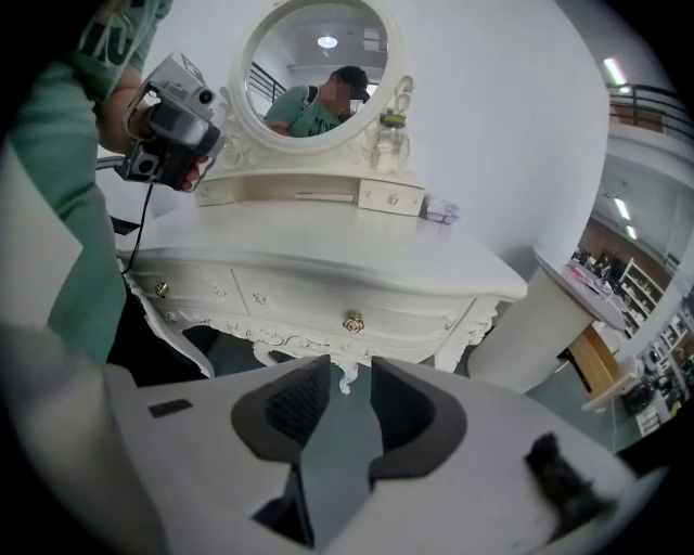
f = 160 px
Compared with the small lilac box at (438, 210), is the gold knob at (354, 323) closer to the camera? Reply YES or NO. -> YES
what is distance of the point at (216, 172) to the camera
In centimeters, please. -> Somewhere near 44.8 cm.
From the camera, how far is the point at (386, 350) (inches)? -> The depth is 11.0 in.
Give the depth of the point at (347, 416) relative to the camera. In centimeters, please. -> The point at (347, 416) sits about 63.0 cm away.
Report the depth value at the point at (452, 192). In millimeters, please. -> About 490 mm from the camera.
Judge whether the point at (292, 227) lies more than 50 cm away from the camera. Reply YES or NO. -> NO
